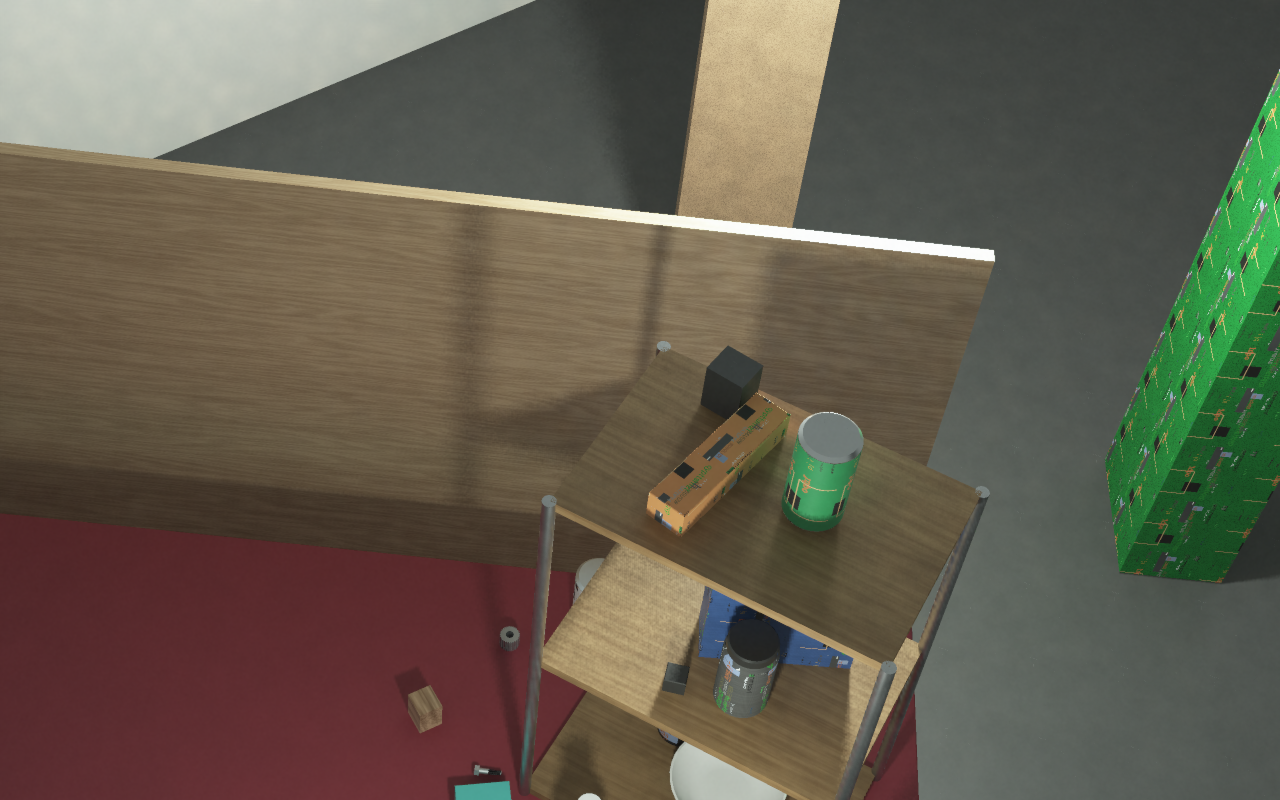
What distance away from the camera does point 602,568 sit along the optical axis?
2228 mm

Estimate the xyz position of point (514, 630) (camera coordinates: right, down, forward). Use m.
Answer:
(-0.170, 0.312, 2.505)

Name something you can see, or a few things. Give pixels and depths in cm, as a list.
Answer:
- box (717, 464): 191.3 cm
- block (730, 382): 195.8 cm

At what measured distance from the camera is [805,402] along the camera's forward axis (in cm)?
258.1

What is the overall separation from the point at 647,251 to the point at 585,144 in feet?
6.838

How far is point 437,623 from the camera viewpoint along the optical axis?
8.290ft

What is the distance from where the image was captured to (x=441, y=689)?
246.0 centimetres

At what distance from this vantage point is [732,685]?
2060mm

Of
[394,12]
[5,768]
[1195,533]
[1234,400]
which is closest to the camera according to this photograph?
[5,768]

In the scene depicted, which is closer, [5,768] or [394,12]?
[5,768]

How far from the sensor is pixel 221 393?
2646 millimetres

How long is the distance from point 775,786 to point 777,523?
0.339 m

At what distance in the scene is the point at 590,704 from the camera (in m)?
2.451

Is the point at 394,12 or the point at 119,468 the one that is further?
the point at 394,12

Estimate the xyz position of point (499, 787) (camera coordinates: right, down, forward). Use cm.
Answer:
(-17.8, 49.0, 233.9)

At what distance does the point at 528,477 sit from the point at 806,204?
178.8 cm

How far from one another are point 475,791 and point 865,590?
2.304 ft

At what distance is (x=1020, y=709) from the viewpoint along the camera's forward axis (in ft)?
11.463
